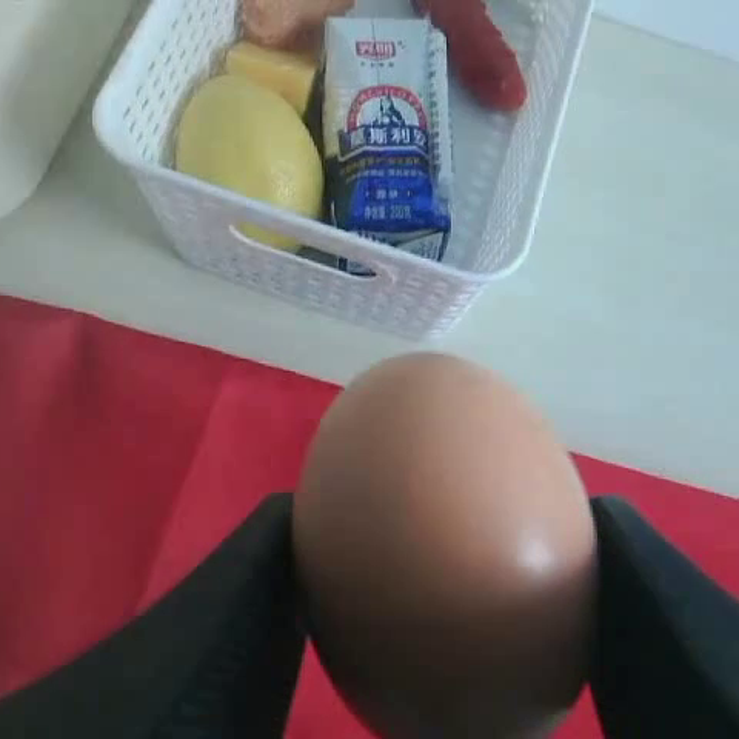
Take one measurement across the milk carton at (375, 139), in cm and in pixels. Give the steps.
Physical size ≈ 5.2 cm
Opposite edges: (322, 142), (449, 136)
Apparent size = √((449 − 322)² + (142 − 136)²) = 127 px
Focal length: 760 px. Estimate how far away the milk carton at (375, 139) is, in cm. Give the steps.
Depth = focal length × physical size ÷ apparent size = 760 × 5.2 ÷ 127 = 31.1 cm
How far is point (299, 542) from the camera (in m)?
0.10
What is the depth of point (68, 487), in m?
0.28
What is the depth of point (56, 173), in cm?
32.5
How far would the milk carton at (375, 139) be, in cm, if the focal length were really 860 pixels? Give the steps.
Depth = focal length × physical size ÷ apparent size = 860 × 5.2 ÷ 127 = 35.2 cm
